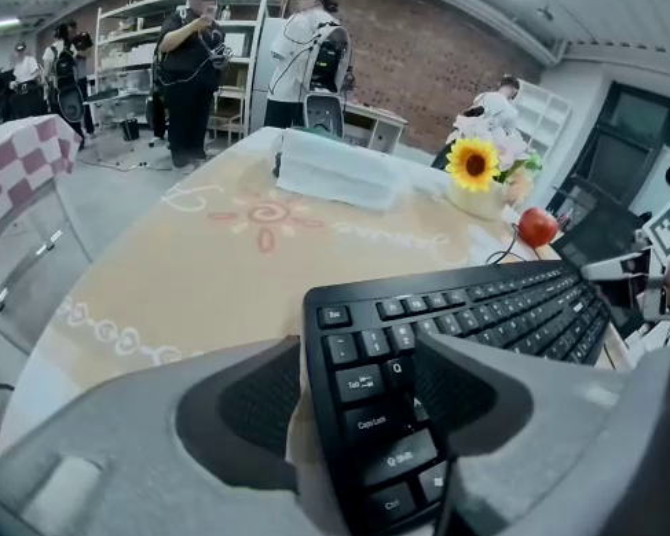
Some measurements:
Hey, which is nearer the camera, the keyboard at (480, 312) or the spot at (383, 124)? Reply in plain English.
The nearer one is the keyboard at (480, 312).
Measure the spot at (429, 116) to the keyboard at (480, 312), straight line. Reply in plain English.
3.3 m or so.
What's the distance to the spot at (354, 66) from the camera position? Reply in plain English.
About 2.0 m.
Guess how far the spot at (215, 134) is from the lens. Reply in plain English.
I'd say 2.2 m.
